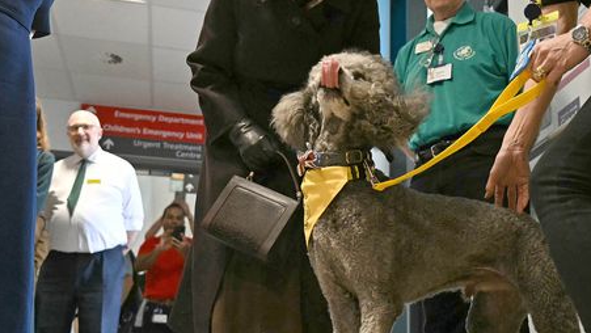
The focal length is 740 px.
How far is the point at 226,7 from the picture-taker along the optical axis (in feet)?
6.37

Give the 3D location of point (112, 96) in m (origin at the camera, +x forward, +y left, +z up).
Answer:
(8.50, 2.08, 0.80)

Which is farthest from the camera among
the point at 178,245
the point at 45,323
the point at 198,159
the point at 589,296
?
the point at 198,159

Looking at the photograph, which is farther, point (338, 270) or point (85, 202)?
point (85, 202)

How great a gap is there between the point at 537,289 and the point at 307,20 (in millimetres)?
868

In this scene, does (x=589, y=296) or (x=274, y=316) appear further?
(x=274, y=316)

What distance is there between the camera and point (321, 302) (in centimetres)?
181

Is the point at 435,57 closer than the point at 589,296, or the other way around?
the point at 589,296

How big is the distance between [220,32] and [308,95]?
377mm

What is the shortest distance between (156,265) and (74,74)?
3419mm

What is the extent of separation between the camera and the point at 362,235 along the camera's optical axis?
5.05 feet

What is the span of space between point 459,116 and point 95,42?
5.42m

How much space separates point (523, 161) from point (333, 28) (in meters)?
0.61

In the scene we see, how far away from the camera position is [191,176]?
9.12 metres

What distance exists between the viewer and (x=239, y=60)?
6.32 feet

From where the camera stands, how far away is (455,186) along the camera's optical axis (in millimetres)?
2166

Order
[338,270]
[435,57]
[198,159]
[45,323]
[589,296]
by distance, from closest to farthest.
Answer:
[589,296], [338,270], [435,57], [45,323], [198,159]

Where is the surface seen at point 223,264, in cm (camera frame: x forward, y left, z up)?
(182, 17, -24)

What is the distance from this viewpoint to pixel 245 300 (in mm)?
1783

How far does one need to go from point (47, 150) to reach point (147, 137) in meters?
4.68

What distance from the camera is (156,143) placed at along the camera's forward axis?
894 centimetres

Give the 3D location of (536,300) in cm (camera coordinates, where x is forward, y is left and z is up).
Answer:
(150, -49, -27)

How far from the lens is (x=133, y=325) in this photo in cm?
550
